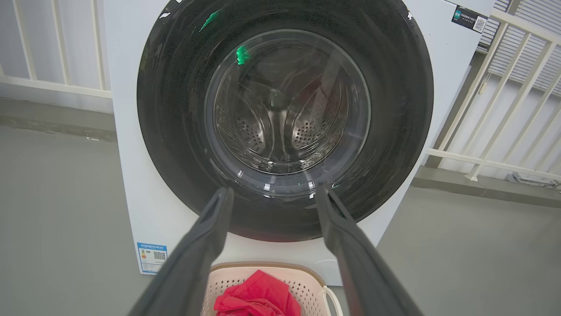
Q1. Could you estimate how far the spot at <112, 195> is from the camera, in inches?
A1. approx. 28.5 inches

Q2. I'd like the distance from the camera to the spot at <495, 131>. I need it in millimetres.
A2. approx. 1114 millimetres

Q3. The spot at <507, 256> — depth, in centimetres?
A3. approx. 82.4 centimetres

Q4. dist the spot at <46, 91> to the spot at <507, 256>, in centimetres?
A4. approx. 227.3 centimetres

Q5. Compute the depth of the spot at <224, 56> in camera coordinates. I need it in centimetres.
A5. approx. 30.6 centimetres

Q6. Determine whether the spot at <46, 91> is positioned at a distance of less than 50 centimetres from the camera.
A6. no

